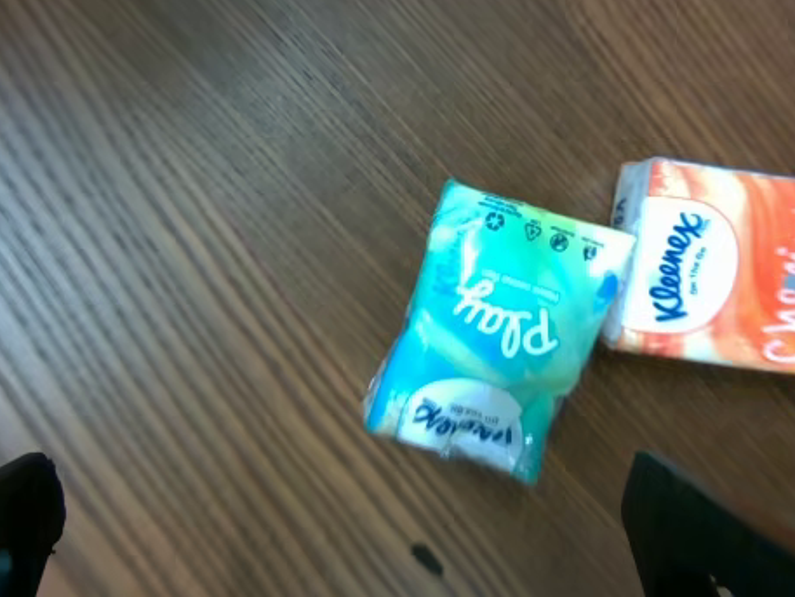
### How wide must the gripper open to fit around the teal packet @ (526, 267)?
about 4.7 cm

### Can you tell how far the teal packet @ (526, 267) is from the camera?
about 14.0 cm

